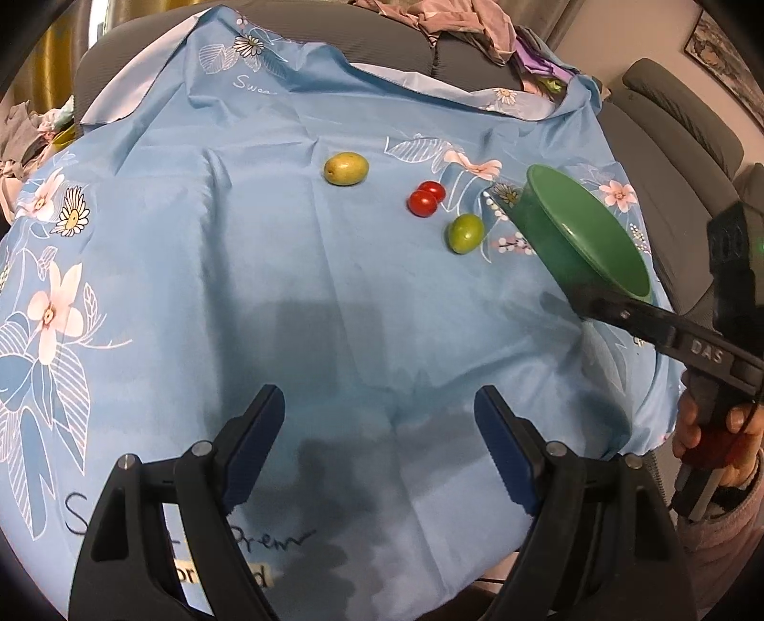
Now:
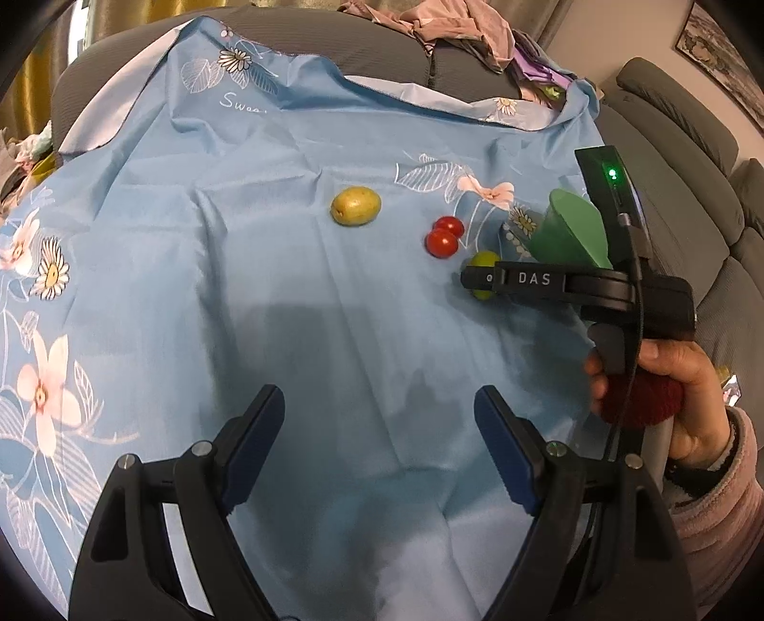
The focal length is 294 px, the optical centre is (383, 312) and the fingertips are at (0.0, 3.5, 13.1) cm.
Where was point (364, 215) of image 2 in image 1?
[351, 175]
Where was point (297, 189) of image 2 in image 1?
[295, 153]
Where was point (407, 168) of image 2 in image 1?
[396, 141]
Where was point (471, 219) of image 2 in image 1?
[454, 186]
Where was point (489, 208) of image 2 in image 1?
[472, 177]
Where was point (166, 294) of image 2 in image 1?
[174, 226]
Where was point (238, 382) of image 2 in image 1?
[227, 301]
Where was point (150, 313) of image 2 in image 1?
[158, 243]
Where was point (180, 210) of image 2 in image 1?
[191, 163]
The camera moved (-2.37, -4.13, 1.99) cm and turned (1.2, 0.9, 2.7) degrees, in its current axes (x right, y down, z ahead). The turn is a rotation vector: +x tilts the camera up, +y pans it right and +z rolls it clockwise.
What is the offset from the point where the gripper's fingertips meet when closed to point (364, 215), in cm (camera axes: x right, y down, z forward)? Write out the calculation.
In image 1: (351, 175)
Lens distortion: too large to triangulate
Estimated depth ≈ 24.6 cm
Right of the camera ≈ -1.7 cm
Down from the camera ≈ -8.5 cm
From the fingertips = (right, down, depth) - fingertips = (-1.7, -8.5, 24.6) - (0.0, 3.5, 13.1) = (-1.7, -12.0, 11.5) cm
Would closing now pinch that exact spot? no
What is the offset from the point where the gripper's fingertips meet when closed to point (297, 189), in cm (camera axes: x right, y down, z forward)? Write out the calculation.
In image 1: (295, 153)
Lens distortion: too large to triangulate
Estimated depth ≈ 23.8 cm
Right of the camera ≈ -7.7 cm
Down from the camera ≈ -10.9 cm
From the fingertips = (right, down, depth) - fingertips = (-7.7, -10.9, 23.8) - (0.0, 3.5, 13.1) = (-7.7, -14.4, 10.7) cm
Would closing now pinch that exact spot? no
